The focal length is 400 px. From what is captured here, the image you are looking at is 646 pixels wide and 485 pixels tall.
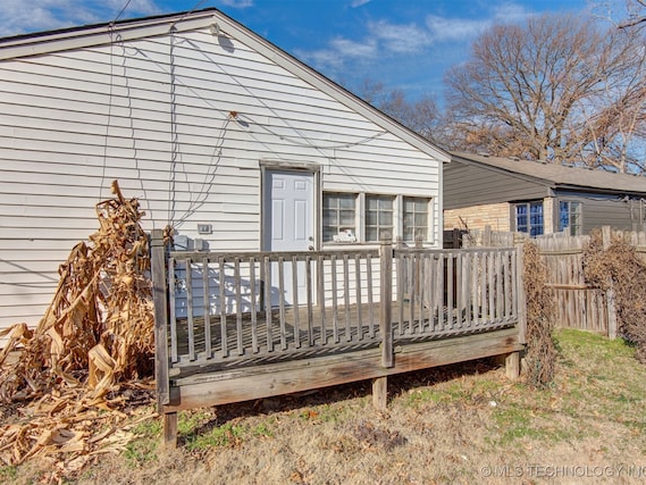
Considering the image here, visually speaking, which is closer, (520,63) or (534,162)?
(534,162)

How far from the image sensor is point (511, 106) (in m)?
25.3

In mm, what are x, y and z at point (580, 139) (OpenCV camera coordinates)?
(14280, -5726, 22281)

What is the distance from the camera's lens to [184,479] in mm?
2803

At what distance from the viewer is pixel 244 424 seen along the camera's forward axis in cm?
360

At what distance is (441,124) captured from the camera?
27.1 metres

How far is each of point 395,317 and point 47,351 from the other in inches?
145

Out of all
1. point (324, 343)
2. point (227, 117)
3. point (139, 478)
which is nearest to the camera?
point (139, 478)

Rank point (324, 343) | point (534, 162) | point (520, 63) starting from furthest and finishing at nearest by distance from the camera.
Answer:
point (520, 63) → point (534, 162) → point (324, 343)

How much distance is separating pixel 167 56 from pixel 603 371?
22.2 feet

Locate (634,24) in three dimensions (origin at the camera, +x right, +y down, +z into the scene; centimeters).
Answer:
(880, -617, 1137)

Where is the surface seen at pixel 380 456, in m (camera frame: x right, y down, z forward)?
(0.45, 1.65, 3.12)

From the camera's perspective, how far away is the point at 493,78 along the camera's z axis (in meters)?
26.2

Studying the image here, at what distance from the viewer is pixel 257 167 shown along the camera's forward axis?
574 cm

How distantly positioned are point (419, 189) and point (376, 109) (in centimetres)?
152

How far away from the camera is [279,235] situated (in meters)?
5.88

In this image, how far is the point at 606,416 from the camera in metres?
3.78

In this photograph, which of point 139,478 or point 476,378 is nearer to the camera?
point 139,478

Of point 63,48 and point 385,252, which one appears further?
point 63,48

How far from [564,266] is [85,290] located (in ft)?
23.7

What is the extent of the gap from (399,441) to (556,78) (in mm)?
26865

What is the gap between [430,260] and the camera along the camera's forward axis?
4.22 meters

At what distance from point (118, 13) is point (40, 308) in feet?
12.2
